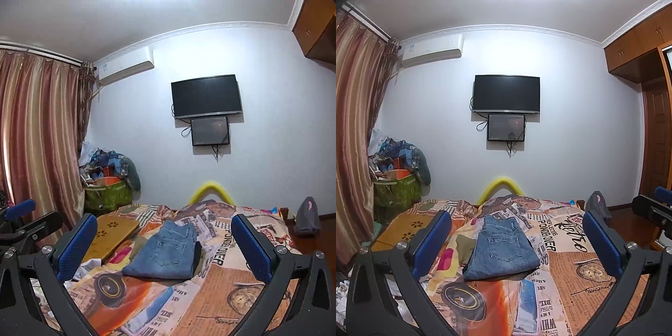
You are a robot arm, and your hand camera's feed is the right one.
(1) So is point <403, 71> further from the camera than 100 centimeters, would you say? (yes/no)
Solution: Yes
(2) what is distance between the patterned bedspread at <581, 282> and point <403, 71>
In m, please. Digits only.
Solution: 2.600
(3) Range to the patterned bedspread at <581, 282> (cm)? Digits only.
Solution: 34.4
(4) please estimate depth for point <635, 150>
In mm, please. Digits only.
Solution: 1788
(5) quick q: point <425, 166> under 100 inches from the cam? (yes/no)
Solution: Yes
